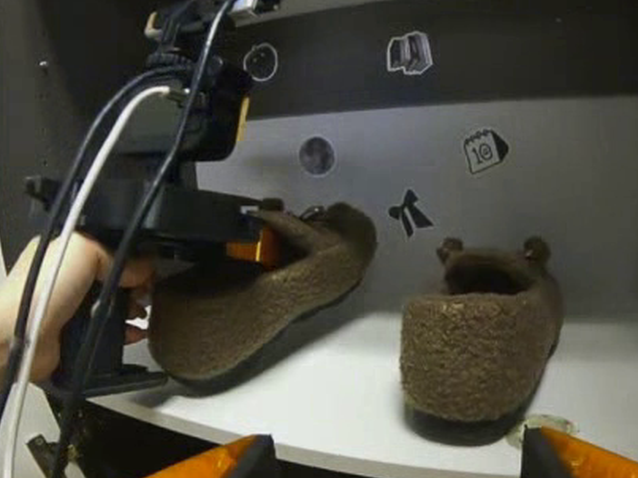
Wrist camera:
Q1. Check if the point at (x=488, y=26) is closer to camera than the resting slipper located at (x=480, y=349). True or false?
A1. false

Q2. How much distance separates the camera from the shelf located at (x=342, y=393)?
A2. 31.0 centimetres

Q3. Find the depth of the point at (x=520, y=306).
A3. 23.8 centimetres

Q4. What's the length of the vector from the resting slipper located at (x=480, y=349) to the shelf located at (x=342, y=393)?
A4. 12.1 centimetres

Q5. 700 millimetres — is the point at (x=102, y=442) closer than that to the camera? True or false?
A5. true

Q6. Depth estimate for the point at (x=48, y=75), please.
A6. 37.8 centimetres

